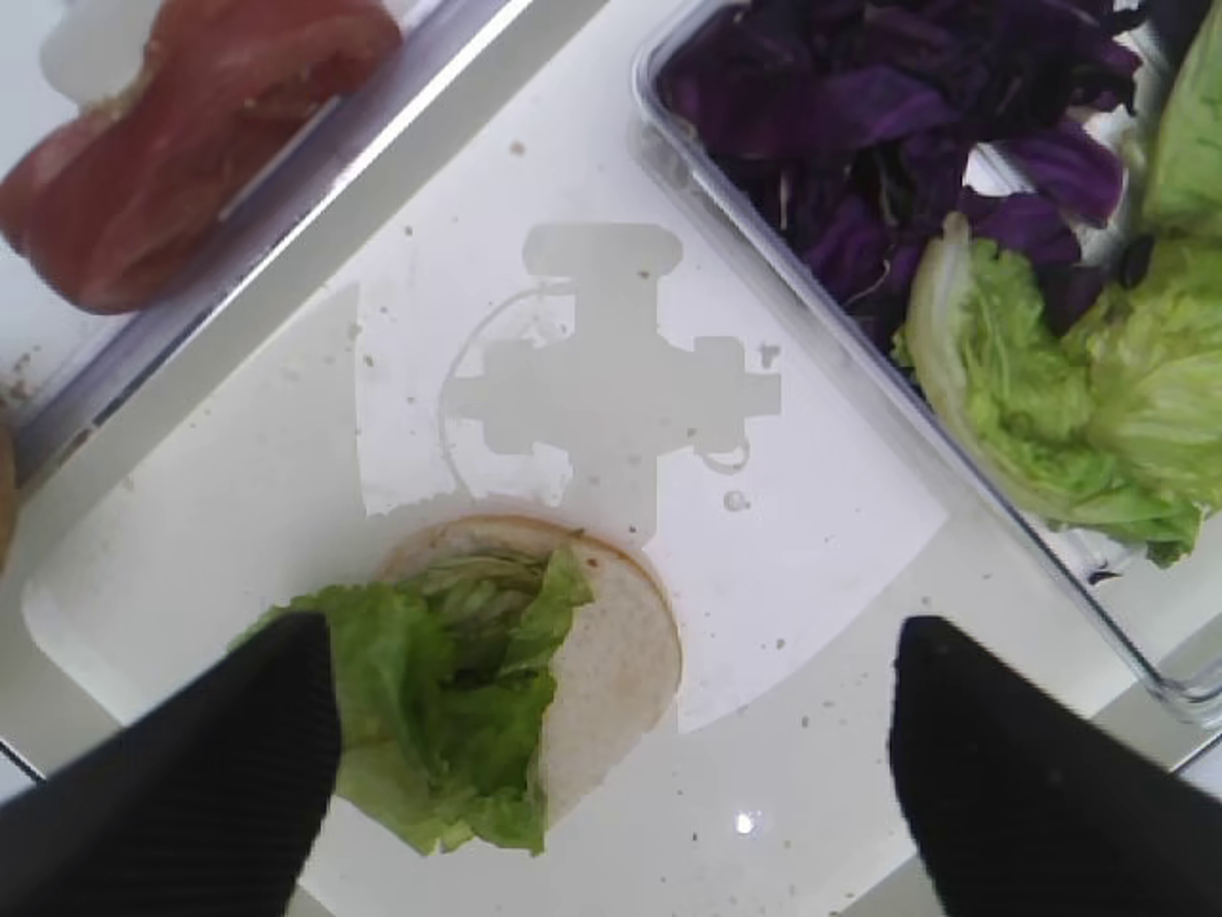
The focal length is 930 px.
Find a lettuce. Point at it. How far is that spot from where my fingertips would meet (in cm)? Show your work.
Where the fingertips would meet: at (614, 687), depth ≈ 11.9 cm
Lettuce: at (443, 654), depth ≈ 22.5 cm
Forward = object depth − fingertip depth = 22.5 − 11.9 = 10.6 cm
Right of the fingertips ≈ -4.1 cm
Down from the fingertips ≈ 2.1 cm
Straight-line distance = √(forward² + right² + down²) = √(10.6² + (-4.1)² + 2.1²) = 11.6 cm
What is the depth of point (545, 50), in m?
0.23
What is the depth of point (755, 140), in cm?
20.0
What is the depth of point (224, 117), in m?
0.18
